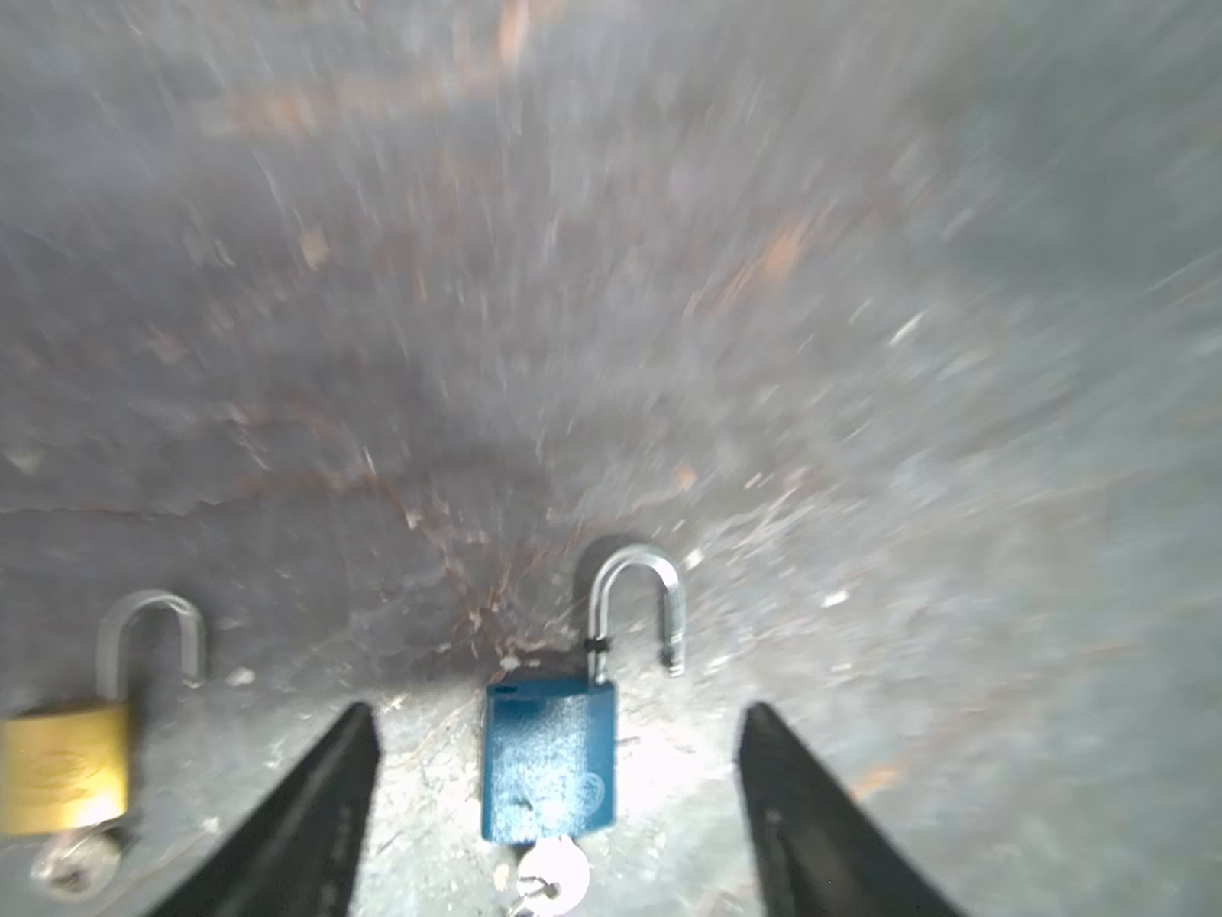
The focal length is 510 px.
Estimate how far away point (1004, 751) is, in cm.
18.3
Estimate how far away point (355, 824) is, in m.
0.09
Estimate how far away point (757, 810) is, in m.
0.09
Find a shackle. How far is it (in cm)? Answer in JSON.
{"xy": [636, 604], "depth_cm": 16.1}
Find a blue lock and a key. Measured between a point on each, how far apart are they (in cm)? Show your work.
Blue lock: at (548, 763), depth ~ 14.2 cm
Key: at (552, 873), depth ~ 14.9 cm
Offset across the image ~ 3.4 cm
Depth offset = 14.9 - 14.2 = 0.7 cm
Distance = sqrt(offset across the image**2 + depth offset**2) = sqrt(3.4**2 + 0.7**2) = 3.5 cm
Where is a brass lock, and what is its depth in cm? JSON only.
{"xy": [61, 766], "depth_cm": 12.2}
